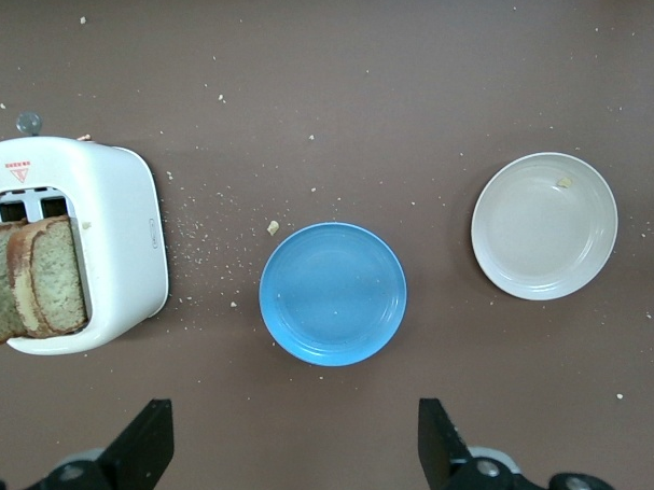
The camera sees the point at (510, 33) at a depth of 54.8 centimeters.
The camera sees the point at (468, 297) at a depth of 58.6 centimeters.
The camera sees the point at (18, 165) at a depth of 40.0 centimeters.
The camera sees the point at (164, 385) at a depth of 59.5 centimeters.
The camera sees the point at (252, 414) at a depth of 60.2 centimeters.
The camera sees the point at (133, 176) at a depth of 49.2 centimeters.
